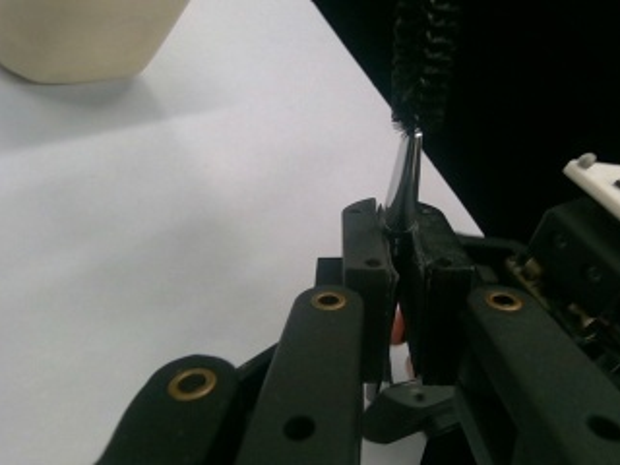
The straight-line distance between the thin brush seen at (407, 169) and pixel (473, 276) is 29 mm.
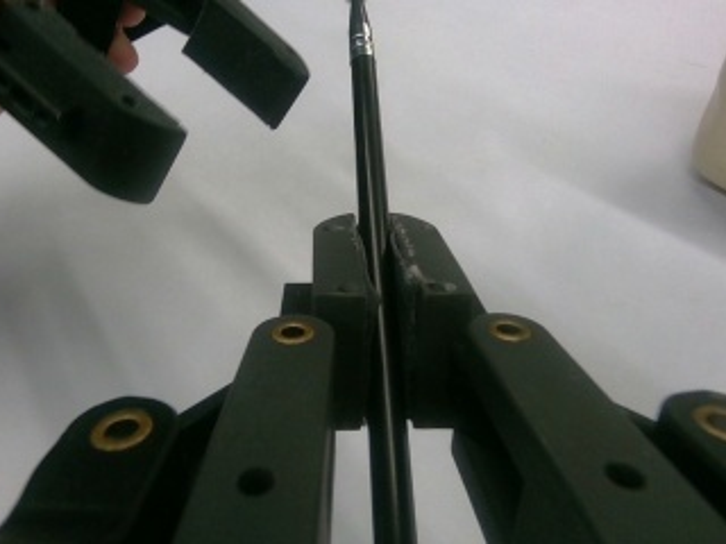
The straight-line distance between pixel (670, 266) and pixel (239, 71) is 172 mm.
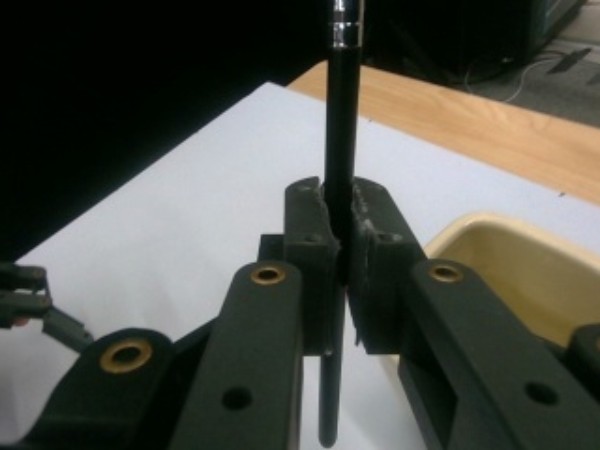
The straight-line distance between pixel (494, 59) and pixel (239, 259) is 1561 mm.
